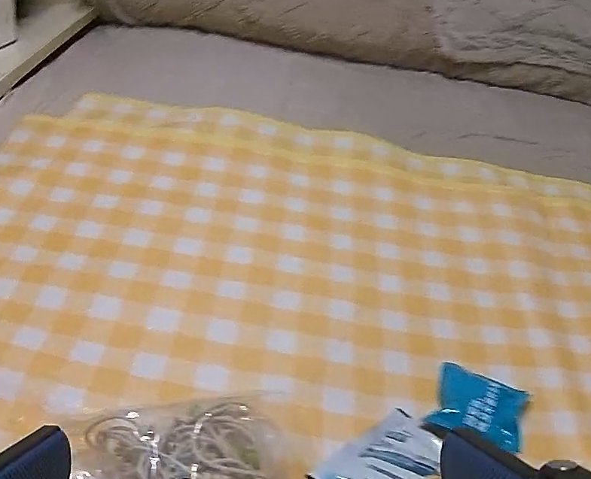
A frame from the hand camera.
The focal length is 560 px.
Input: From the viewpoint of this shot, is the blue packet at pixel <479, 402> under 0.5 m away?
Output: Yes
Input: What's the depth to the white-and-blue packet at pixel <381, 465>?
Output: 0.268 m
Input: How far does pixel <299, 46> lie from the point of view of this shot?
Output: 0.787 m
Input: What's the camera depth reading for the folded beige duvet at pixel <519, 7>?
Output: 0.778 m
Input: Of the two, the grey bed at pixel <332, 90> and the yellow checked cloth at pixel <257, 241>, which one is farther back?
Output: The grey bed
Input: is pixel <364, 295> behind pixel <387, 106> depth-wise
Output: No
Input: Is it the case that pixel <10, 440> lies farther from the camera than pixel <493, 315>?
Output: No
